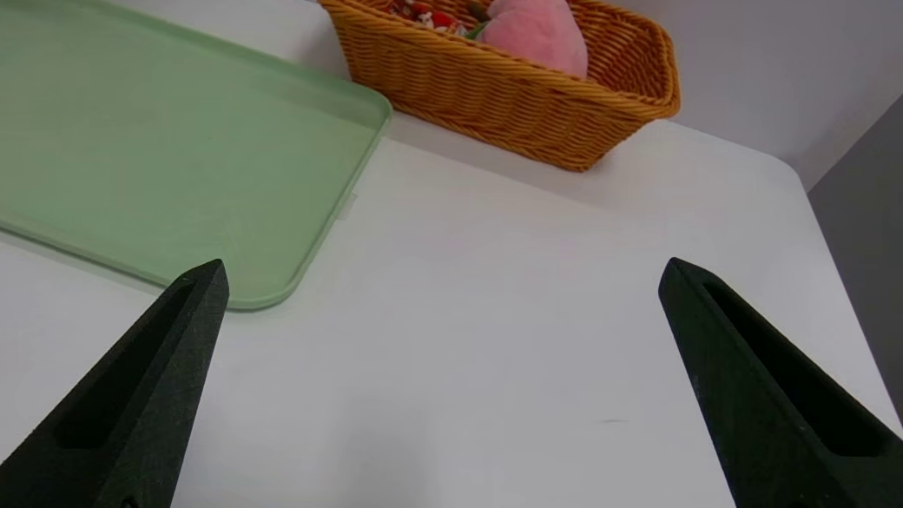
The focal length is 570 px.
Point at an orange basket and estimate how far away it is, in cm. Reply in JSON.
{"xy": [545, 114], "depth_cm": 44.2}
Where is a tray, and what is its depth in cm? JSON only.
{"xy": [94, 127], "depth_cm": 39.9}
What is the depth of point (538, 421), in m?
0.312
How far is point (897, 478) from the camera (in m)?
0.069
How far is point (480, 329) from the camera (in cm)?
34.9
